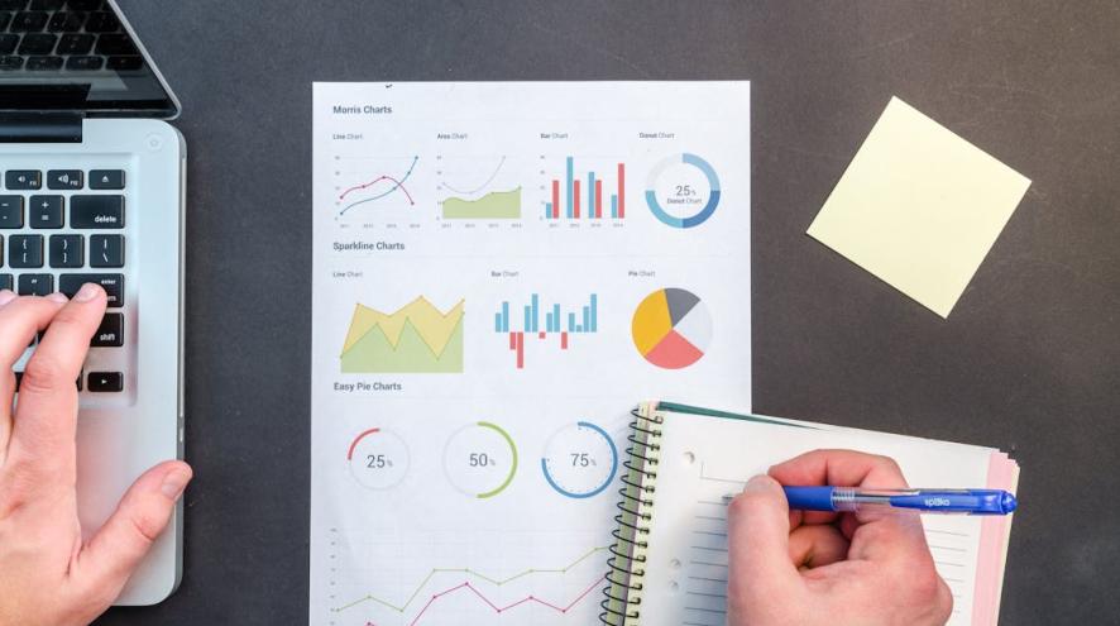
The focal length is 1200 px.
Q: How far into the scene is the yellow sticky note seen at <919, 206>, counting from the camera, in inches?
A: Around 23.0 in.
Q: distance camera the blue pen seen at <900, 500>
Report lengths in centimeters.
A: Its depth is about 51.7 cm.
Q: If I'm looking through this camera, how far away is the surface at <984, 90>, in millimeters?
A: 591 mm or so.
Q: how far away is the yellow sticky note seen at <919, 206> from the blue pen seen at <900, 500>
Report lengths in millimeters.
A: The distance is about 151 mm.
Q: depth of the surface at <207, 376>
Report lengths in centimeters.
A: Close to 58.3 cm.
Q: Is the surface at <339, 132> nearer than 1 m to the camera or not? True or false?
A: true
